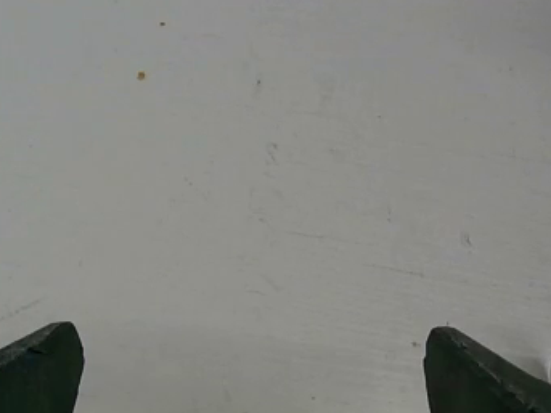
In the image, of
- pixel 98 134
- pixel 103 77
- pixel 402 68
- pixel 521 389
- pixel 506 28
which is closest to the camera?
pixel 521 389

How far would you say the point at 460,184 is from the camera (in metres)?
0.261

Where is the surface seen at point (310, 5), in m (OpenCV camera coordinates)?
(0.018, -0.099, 0.325)

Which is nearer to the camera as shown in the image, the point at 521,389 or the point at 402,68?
the point at 521,389

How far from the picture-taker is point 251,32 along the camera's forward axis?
30.8 cm

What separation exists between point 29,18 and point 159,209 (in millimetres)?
129

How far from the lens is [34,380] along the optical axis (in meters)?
0.118

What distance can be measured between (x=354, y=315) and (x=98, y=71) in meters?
0.157

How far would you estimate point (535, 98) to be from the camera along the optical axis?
297 mm

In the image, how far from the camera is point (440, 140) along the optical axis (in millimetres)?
275

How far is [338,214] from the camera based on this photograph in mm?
245

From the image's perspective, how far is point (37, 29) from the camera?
11.67 inches

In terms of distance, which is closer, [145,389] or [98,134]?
[145,389]

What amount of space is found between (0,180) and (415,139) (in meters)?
0.169

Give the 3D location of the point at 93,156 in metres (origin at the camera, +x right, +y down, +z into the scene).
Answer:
(-0.072, -0.019, 0.252)

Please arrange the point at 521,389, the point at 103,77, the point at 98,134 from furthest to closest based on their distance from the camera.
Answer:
the point at 103,77 → the point at 98,134 → the point at 521,389

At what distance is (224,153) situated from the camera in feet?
0.851

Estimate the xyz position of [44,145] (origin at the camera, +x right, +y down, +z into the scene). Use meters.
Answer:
(-0.092, -0.024, 0.254)

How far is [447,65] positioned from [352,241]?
117 mm

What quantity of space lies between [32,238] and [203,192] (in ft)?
0.213

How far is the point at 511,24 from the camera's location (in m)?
0.330

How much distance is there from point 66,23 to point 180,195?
0.379 feet

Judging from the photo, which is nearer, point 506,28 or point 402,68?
point 402,68
